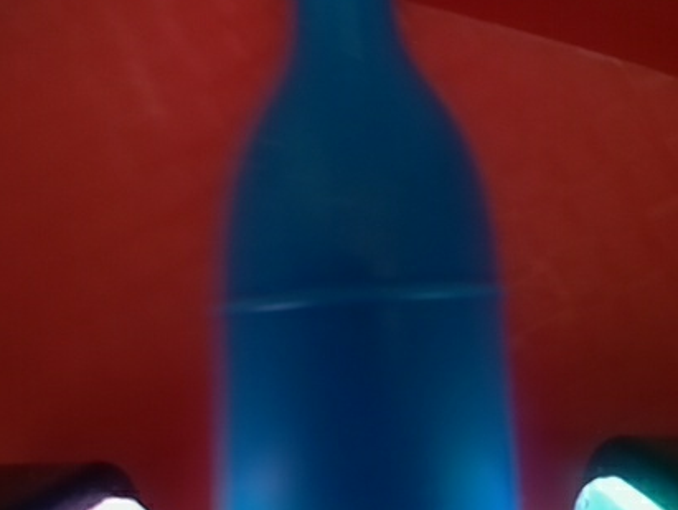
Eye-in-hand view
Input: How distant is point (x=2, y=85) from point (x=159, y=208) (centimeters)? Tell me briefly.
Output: roughly 4.5 centimetres
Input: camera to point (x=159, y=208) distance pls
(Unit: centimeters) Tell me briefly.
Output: About 9.7 centimetres from the camera.
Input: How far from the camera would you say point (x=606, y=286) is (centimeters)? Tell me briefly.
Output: Estimated at 9.8 centimetres.
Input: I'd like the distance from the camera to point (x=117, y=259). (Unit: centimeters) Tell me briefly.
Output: 9.5 centimetres, roughly.
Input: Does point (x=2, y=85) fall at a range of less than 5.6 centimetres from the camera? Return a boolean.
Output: False
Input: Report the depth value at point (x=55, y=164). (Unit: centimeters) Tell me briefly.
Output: 10.3 centimetres from the camera.
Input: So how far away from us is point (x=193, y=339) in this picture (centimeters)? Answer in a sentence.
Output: I'd estimate 9.1 centimetres.
